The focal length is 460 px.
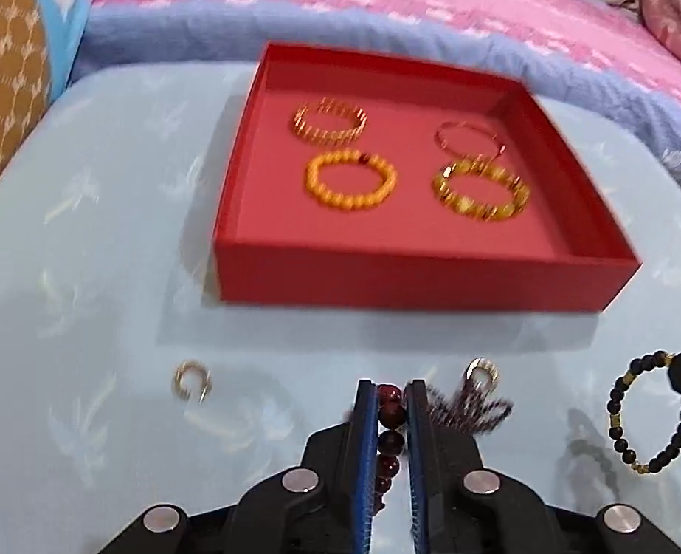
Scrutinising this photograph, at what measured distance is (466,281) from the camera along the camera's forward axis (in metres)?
0.23

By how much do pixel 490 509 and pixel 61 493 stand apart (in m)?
0.19

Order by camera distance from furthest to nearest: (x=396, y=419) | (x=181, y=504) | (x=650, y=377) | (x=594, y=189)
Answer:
(x=594, y=189) > (x=650, y=377) > (x=181, y=504) > (x=396, y=419)

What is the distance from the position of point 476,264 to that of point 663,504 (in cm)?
17.8

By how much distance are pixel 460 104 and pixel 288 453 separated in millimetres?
348

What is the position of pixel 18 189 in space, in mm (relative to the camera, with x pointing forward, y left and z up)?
(272, 242, 63)

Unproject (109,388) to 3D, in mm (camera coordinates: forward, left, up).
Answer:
(198, 114, -54)

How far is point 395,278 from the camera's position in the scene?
8.83 inches

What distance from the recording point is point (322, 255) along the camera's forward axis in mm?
209

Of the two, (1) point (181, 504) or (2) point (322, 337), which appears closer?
(1) point (181, 504)

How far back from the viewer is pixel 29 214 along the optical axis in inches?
10.16

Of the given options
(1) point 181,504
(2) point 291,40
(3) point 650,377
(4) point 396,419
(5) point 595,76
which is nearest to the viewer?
(4) point 396,419

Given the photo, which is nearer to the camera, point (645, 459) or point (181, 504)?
point (181, 504)

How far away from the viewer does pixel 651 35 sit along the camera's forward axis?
921mm

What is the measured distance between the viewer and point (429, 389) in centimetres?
21.9

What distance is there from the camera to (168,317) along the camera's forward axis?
0.749ft

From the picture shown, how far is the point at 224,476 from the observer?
182mm

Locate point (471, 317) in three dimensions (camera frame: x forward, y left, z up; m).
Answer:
(0.252, -0.075, -0.024)

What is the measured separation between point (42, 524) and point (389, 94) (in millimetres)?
409

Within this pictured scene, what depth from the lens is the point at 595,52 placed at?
0.58 m

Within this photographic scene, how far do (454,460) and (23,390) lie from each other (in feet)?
0.70

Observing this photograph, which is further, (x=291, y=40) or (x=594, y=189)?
(x=291, y=40)

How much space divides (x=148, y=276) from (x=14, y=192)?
0.491 ft
